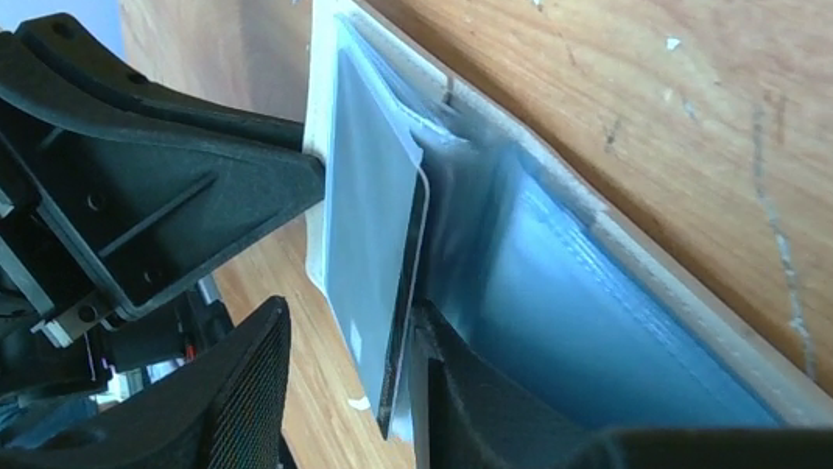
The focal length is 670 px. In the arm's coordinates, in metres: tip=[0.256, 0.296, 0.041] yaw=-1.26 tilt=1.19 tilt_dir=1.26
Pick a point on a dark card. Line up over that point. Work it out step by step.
Dark card: at (404, 296)
Where the gripper would land: (386, 305)
Offset right in the image: about 0.009 m
Offset up in the image: about 0.005 m
Image right, in the arm's axes = (cos(yaw), sin(yaw)) = (cos(-1.26), sin(-1.26)) = (0.306, -0.952)
Image up, in the arm's axes = (-sin(yaw), cos(yaw)) = (0.952, 0.306)
Move = offset right * image right + offset up * image up = 0.009 * (0.306, -0.952) + 0.005 * (0.952, 0.306) = (0.008, -0.007) m
Goal = tip + move = (0.256, 0.296) + (0.008, -0.007) = (0.264, 0.289) m
Length of the move = sqrt(0.008^2 + (-0.007)^2) = 0.011 m
Lined up before the move (within 0.02 m)? 0.011 < 0.02, so yes
